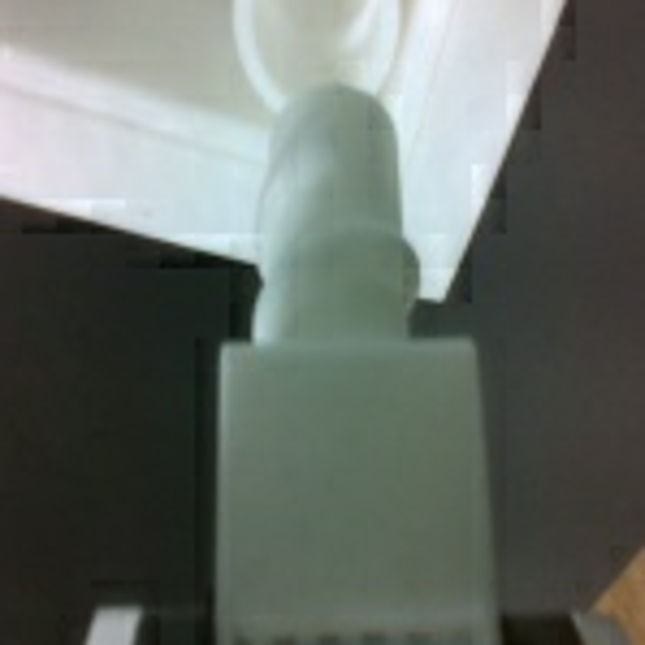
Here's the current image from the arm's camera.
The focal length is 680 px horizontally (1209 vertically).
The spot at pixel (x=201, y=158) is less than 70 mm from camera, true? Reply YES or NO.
NO

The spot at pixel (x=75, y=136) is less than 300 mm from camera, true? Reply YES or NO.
YES

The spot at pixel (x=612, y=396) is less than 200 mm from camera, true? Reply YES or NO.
NO

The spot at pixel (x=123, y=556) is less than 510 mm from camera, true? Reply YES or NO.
YES

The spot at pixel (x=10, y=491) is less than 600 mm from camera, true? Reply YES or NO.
YES

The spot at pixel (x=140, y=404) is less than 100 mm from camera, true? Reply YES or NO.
NO

